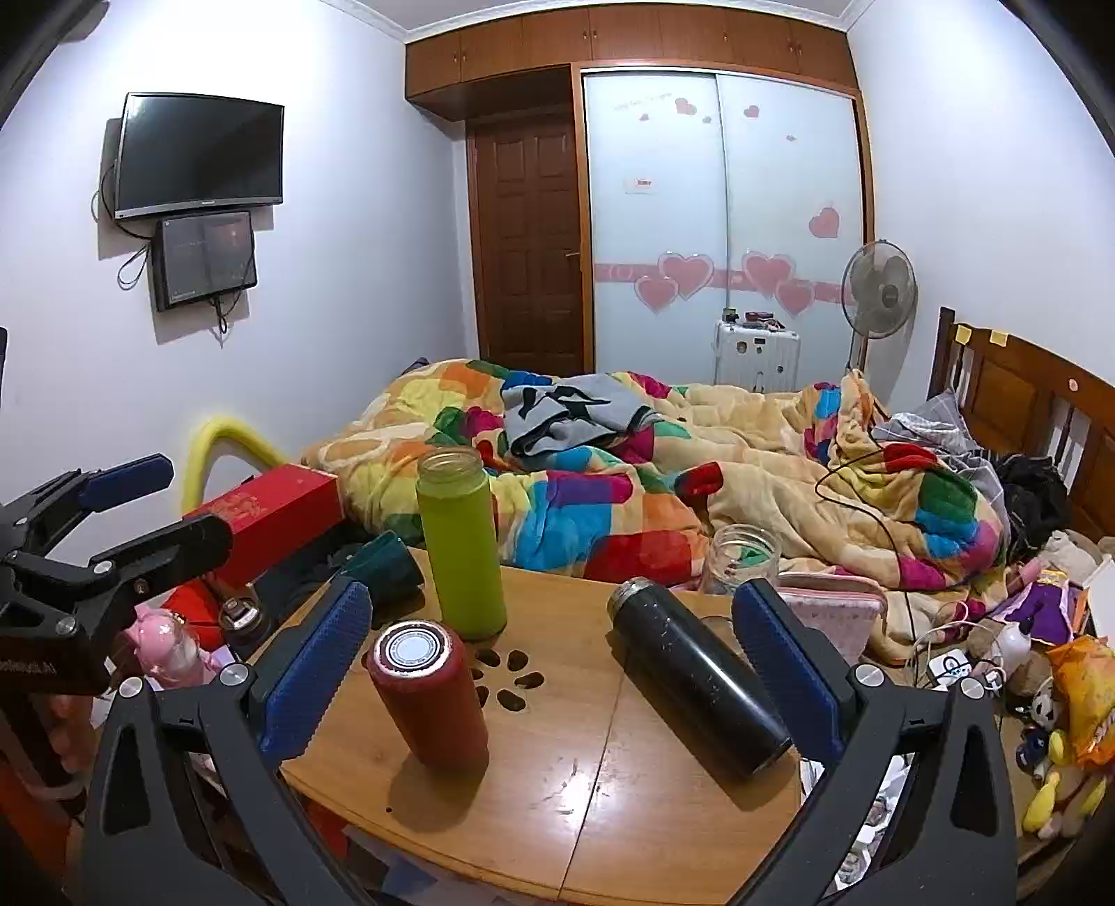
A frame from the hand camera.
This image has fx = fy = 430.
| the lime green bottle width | 6.0 cm. |
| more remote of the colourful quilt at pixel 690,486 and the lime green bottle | The colourful quilt. |
